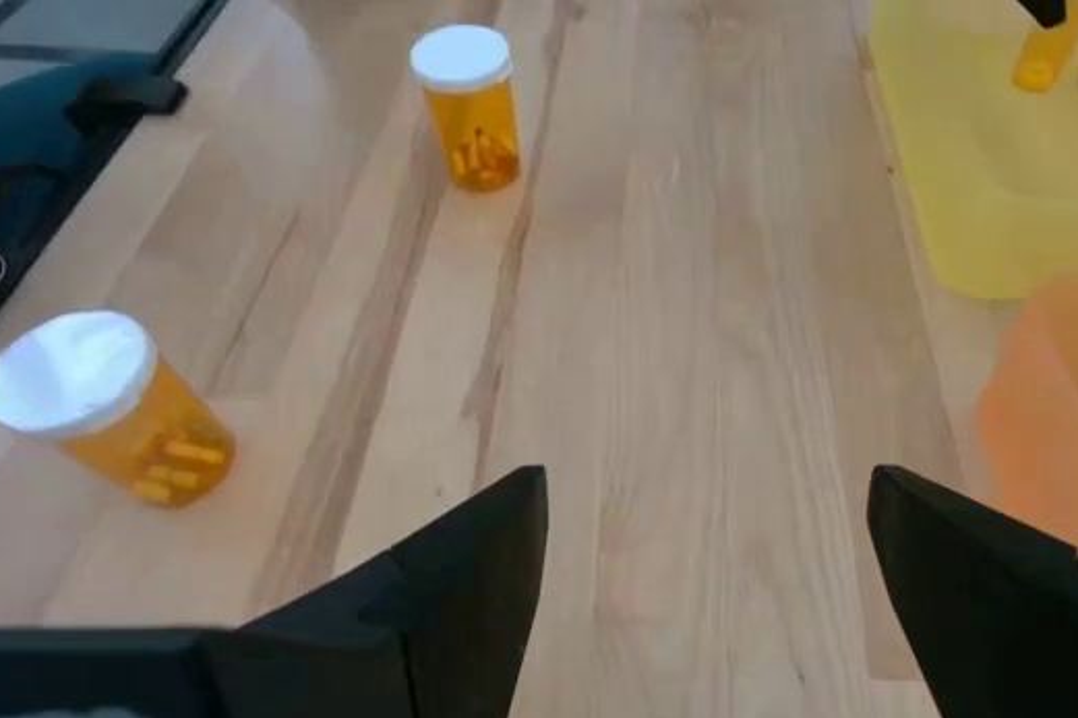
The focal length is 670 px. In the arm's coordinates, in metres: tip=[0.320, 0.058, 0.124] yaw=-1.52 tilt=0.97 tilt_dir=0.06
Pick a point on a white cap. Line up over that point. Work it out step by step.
White cap: at (71, 373)
Spot straight below the gripper: (679, 670)
Error right in the picture: about -0.187 m
Error up in the picture: about 0.071 m
Picture right, in the arm's axes = (cos(yaw), sin(yaw)) = (cos(-1.52), sin(-1.52)) = (0.051, -0.999)
Picture up, in the arm's axes = (-sin(yaw), cos(yaw)) = (0.999, 0.051)
Move = error right * picture right + error up * picture up = -0.187 * (0.051, -0.999) + 0.071 * (0.999, 0.051) = (0.061, 0.190) m
Target = tip + move = (0.320, 0.058) + (0.061, 0.190) = (0.381, 0.248) m
Length of the move = sqrt(0.061^2 + 0.190^2) = 0.200 m
Lined up already (within 0.02 m)? 0.200 >= 0.02, so no
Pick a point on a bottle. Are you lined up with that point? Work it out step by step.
Bottle: at (462, 52)
Spot straight below the gripper: (679, 670)
Error right in the picture: about -0.093 m
Error up in the picture: about 0.245 m
Picture right, in the arm's axes = (cos(yaw), sin(yaw)) = (cos(-1.52), sin(-1.52)) = (0.051, -0.999)
Picture up, in the arm's axes = (-sin(yaw), cos(yaw)) = (0.999, 0.051)
Move = error right * picture right + error up * picture up = -0.093 * (0.051, -0.999) + 0.245 * (0.999, 0.051) = (0.240, 0.105) m
Target = tip + move = (0.320, 0.058) + (0.240, 0.105) = (0.560, 0.163) m
Length of the move = sqrt(0.240^2 + 0.105^2) = 0.262 m
Lined up (within 0.02 m)? 0.262 >= 0.02, so no
